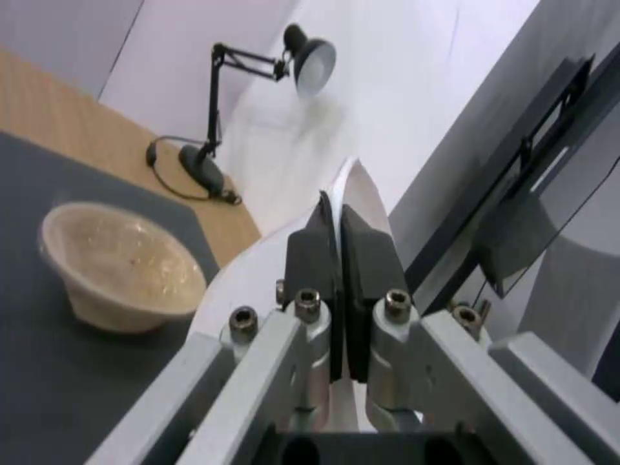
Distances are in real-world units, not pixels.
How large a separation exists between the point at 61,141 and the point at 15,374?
40.1cm

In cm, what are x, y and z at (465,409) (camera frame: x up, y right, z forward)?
(-2.6, 3.0, 6.1)

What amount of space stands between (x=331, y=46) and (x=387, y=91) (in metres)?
0.171

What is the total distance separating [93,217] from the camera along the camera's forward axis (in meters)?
0.417

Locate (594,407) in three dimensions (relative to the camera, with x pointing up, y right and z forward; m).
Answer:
(-0.024, 0.052, 0.057)

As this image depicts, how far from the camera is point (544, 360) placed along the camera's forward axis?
6.6 centimetres

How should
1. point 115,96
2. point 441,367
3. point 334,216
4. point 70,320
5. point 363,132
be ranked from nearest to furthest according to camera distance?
point 441,367 → point 334,216 → point 70,320 → point 363,132 → point 115,96

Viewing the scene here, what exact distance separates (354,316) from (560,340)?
160.0 cm

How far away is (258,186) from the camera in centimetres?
107.1

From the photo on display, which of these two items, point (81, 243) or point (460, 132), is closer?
point (81, 243)

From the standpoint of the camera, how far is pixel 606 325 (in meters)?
1.087

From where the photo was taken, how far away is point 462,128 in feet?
2.422

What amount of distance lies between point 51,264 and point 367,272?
0.374 m

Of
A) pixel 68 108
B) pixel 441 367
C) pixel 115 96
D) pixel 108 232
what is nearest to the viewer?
pixel 441 367

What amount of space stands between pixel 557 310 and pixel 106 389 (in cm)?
162.8

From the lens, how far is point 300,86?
78.6 cm

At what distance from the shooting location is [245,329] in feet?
0.275

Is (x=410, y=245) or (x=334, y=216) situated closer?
(x=334, y=216)

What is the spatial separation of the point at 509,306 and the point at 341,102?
77.35 inches

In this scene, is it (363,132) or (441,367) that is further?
(363,132)

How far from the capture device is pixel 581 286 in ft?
4.070

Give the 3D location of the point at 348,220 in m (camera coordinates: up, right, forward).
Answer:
(0.003, 0.015, 0.125)

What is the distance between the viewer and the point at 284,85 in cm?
107.3
